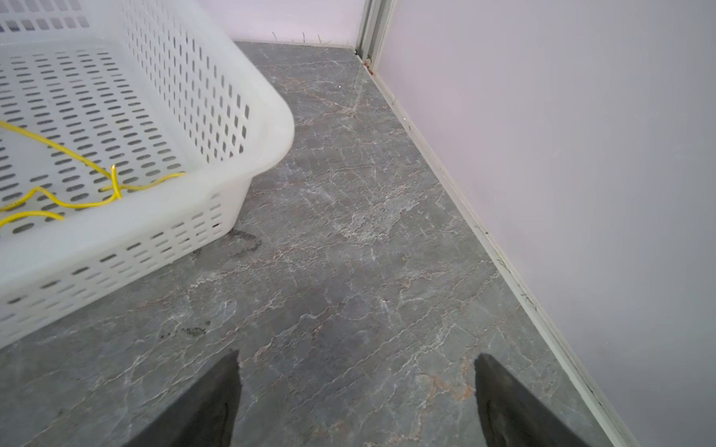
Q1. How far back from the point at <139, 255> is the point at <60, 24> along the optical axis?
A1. Approx. 11.4 centimeters

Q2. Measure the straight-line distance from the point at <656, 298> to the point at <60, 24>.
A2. Approx. 58.9 centimeters

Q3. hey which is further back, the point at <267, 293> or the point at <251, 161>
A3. The point at <267, 293>

